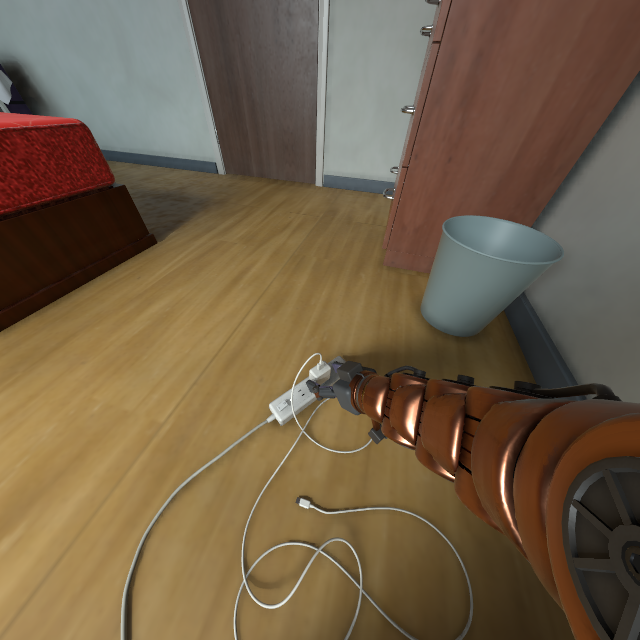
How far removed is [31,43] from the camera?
165.0 centimetres

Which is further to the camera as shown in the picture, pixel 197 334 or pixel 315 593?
pixel 197 334

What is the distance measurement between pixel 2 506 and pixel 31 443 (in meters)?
0.101

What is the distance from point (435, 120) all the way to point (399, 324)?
57.1cm

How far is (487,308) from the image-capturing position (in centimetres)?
57.2

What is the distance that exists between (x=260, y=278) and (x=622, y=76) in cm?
102.6

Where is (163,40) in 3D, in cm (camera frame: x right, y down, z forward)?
(-99.6, -178.0, 143.7)

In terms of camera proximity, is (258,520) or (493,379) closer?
(258,520)

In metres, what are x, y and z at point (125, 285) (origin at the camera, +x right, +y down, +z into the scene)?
(-0.683, -0.121, 0.792)

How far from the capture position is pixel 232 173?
1.876m

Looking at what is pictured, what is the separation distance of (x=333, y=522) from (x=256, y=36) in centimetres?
222.9

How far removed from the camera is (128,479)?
1.318 feet

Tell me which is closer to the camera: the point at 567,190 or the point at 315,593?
the point at 315,593

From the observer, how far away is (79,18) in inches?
58.23

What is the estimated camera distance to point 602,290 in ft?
1.569

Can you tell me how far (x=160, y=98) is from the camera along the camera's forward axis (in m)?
1.656

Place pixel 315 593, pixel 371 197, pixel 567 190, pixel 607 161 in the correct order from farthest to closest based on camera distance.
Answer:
pixel 371 197 → pixel 567 190 → pixel 607 161 → pixel 315 593

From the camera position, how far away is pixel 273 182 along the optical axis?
5.817 ft

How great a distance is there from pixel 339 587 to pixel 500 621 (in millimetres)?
219

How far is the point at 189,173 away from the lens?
6.149 ft

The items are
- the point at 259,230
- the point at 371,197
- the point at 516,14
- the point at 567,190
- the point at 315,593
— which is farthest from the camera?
the point at 371,197

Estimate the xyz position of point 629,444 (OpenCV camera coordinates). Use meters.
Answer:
(0.088, 0.035, 0.064)

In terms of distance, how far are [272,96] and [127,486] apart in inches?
80.96
